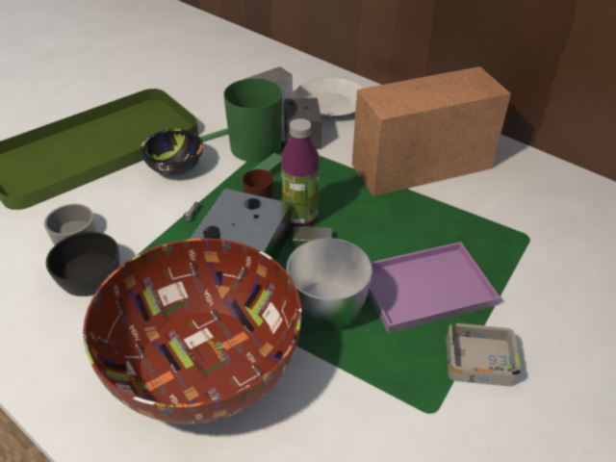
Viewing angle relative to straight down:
47°
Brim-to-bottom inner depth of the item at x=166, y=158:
4.6 cm
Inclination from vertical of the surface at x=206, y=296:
43°
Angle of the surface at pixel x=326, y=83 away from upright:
58°
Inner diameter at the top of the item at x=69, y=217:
6.4 cm
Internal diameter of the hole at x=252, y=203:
2.6 cm
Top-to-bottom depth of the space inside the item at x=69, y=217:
3.0 cm
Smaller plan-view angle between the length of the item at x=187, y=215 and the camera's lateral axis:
70°
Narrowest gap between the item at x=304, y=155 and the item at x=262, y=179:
3.0 cm
